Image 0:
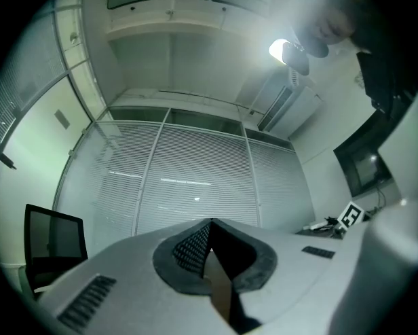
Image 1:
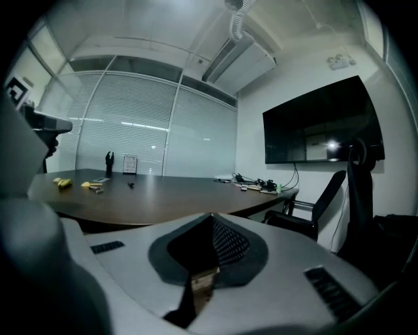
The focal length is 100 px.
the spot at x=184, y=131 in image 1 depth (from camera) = 1.42 m.
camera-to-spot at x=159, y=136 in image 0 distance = 1.22 m.
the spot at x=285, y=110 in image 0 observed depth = 1.37 m.
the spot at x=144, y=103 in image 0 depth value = 1.48 m.
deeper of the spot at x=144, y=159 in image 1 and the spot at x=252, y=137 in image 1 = The spot at x=252, y=137 in image 1.
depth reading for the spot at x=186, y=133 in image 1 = 1.43 m.
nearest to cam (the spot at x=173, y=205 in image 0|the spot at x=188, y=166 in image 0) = The spot at x=173, y=205 in image 0.
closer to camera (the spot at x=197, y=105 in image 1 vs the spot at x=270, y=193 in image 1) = The spot at x=270, y=193 in image 1.
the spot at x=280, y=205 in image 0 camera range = 1.15 m.
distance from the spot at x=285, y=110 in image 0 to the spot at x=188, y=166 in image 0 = 1.81 m.
